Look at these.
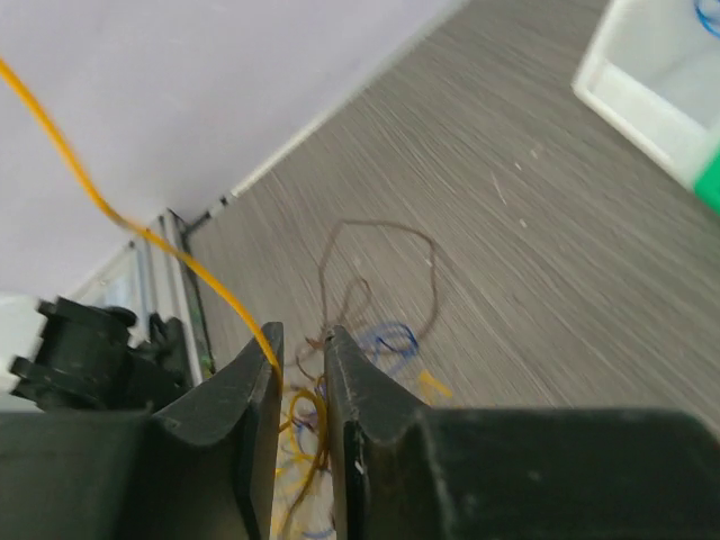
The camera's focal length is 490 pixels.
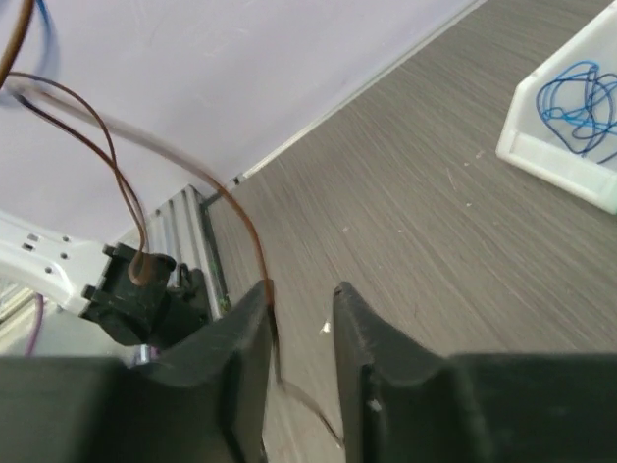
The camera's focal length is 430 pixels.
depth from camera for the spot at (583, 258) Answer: Around 0.338 m.
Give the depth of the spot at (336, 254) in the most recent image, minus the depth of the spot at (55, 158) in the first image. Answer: -0.083 m.
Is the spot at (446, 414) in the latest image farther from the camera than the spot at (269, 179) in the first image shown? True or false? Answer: False.
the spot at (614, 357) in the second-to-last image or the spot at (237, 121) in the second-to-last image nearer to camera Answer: The spot at (614, 357) in the second-to-last image.
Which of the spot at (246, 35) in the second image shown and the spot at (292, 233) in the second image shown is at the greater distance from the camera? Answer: The spot at (246, 35) in the second image shown.
